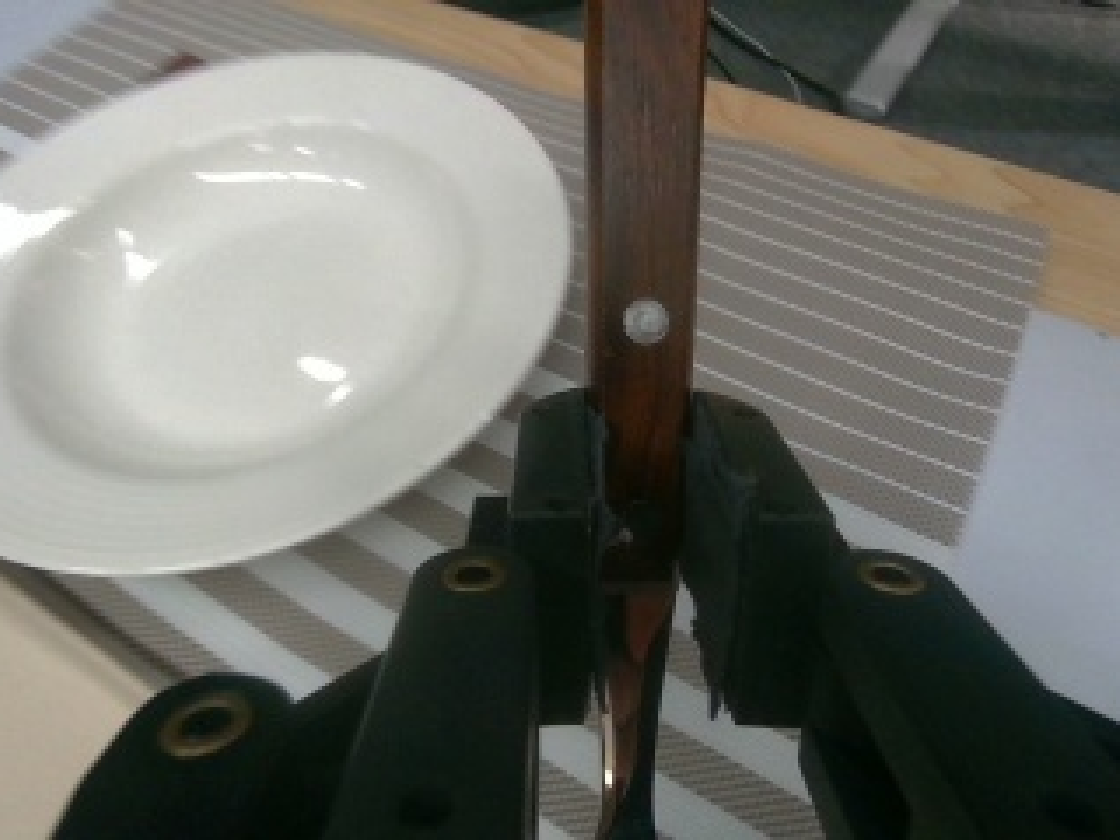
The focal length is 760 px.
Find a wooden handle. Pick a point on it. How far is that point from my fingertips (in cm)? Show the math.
Where the fingertips would meet: at (622, 464), depth ≈ 11.2 cm
Wooden handle: at (642, 43), depth ≈ 8.0 cm
Forward = object depth - fingertip depth = 8.0 - 11.2 = -3.2 cm
Right of the fingertips ≈ 0.0 cm
Down from the fingertips ≈ -4.6 cm
Straight-line distance = √(forward² + right² + down²) = √((-3.2)² + 0.0² + (-4.6)²) = 5.6 cm
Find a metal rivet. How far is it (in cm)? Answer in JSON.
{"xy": [649, 323], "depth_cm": 8.4}
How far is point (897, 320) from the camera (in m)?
0.254
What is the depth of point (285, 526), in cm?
18.8
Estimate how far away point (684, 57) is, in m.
0.080
